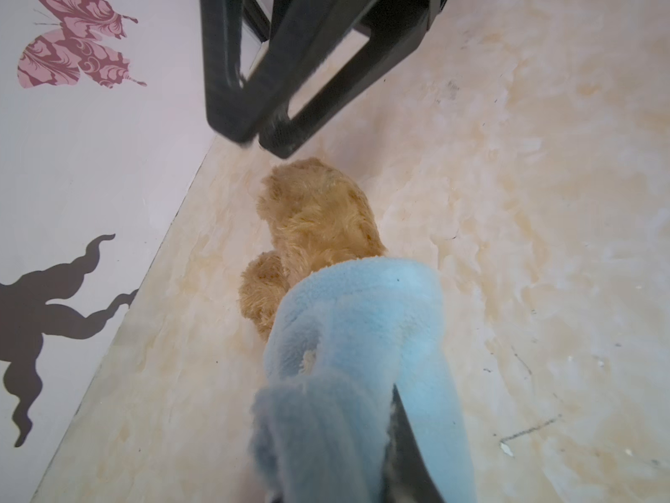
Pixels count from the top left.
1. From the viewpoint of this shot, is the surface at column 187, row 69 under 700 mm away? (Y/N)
Y
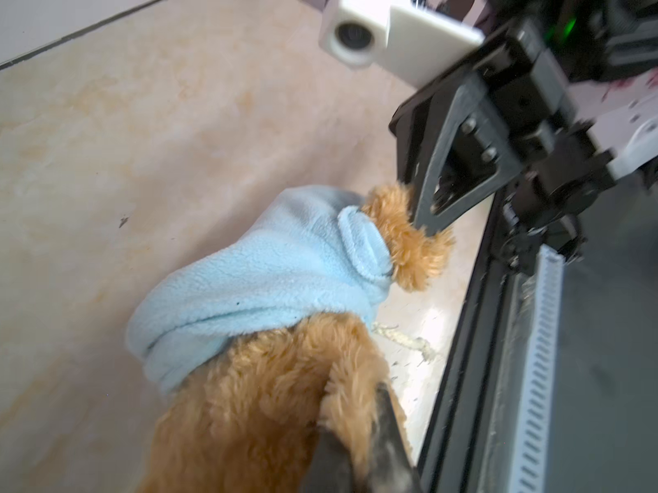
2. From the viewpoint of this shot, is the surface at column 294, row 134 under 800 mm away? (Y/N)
Y
